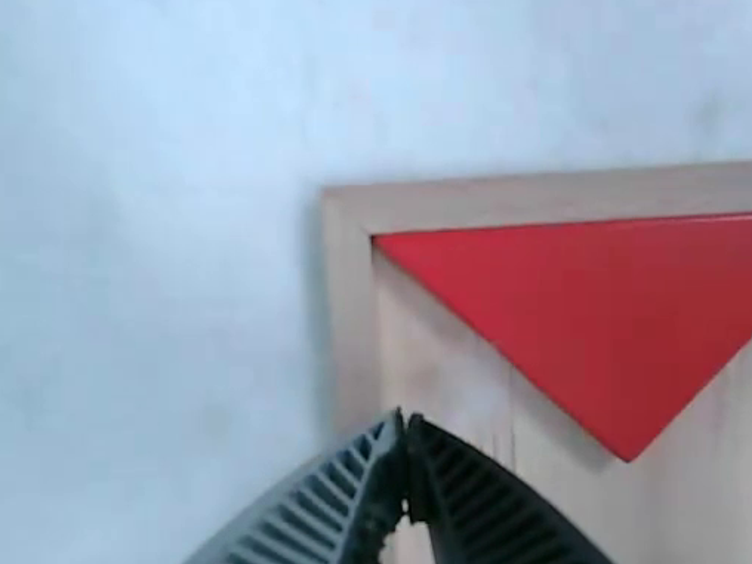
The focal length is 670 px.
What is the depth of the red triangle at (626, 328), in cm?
13.6
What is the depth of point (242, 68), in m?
0.131
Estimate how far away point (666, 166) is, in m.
0.132
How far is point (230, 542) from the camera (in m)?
0.094
